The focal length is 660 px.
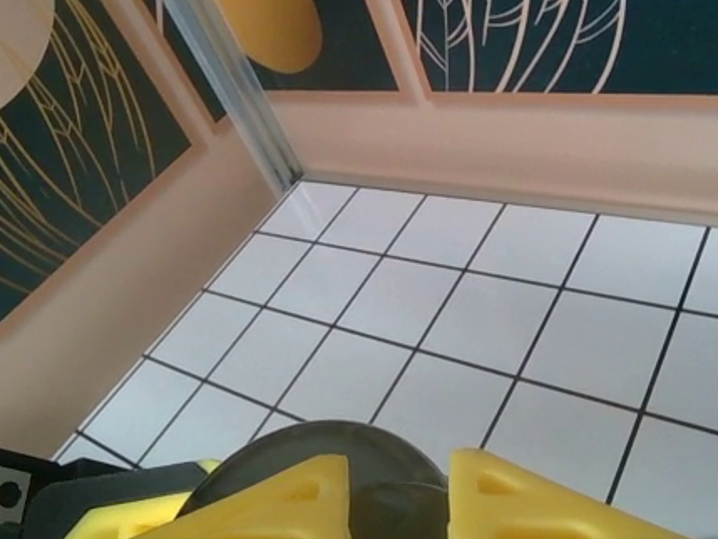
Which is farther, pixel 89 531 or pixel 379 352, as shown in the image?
pixel 379 352

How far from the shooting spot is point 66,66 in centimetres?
69.0

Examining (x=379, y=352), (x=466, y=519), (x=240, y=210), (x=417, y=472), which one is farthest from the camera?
(x=240, y=210)

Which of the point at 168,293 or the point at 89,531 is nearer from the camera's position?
the point at 89,531

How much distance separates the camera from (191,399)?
2.166 feet

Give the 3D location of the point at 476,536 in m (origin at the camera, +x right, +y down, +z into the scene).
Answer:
(0.012, 0.027, 0.068)

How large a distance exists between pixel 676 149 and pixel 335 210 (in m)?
0.39

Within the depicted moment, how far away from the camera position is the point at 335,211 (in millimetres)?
797

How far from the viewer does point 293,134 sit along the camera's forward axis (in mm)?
880

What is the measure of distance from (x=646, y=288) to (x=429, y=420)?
214 mm

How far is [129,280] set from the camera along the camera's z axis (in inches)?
30.56

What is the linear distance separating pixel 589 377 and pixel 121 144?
556 mm

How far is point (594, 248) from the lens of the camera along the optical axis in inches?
23.64

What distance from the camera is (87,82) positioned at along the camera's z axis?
709mm

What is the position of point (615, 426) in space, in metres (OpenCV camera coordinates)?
(0.186, 0.114, 0.476)

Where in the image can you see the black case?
[353, 482]

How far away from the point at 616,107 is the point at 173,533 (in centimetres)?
59.0

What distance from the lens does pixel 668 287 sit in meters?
0.54
